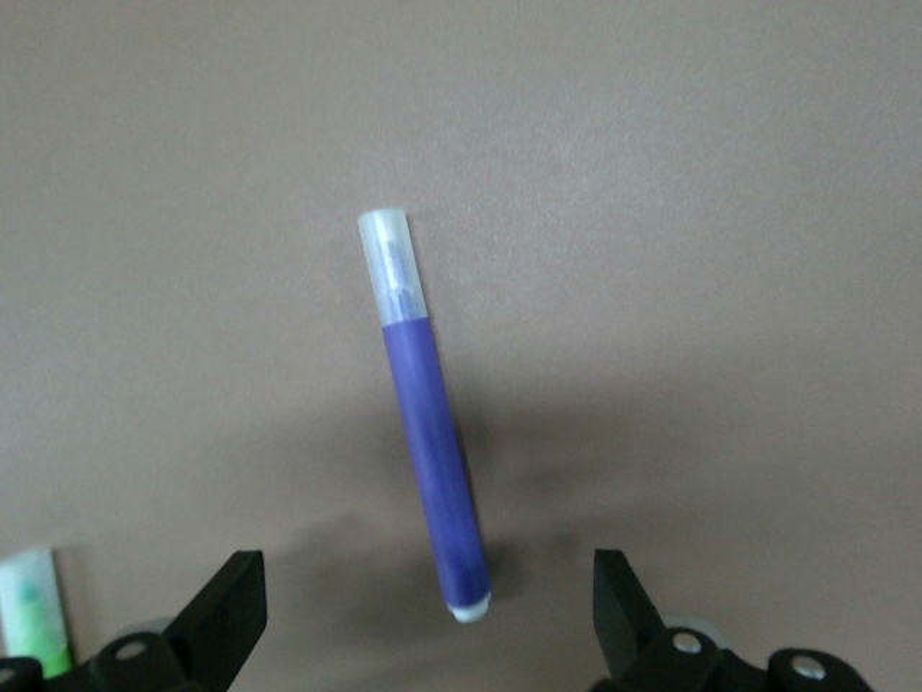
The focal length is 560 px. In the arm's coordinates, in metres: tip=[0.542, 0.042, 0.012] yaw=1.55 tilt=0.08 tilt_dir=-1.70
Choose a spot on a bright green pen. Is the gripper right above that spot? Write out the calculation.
Bright green pen: at (32, 607)
Spot straight below the gripper: (433, 554)
Gap right in the picture ≈ -0.137 m
Gap up in the picture ≈ -0.023 m
Picture right, in the arm's axes = (cos(yaw), sin(yaw)) = (cos(1.55), sin(1.55)) = (0.021, 1.000)
Picture up, in the arm's axes = (-sin(yaw), cos(yaw)) = (-1.000, 0.021)
Move = gap right × picture right + gap up × picture up = -0.137 × (0.021, 1.000) + (-0.023) × (-1.000, 0.021) = (0.020, -0.137) m
Target = tip + move = (0.542, 0.042) + (0.020, -0.137) = (0.562, -0.095) m
Distance to move = √(0.020² + (-0.137)²) = 0.138 m
Lined up (within 0.02 m)? 0.138 ≥ 0.02, so no
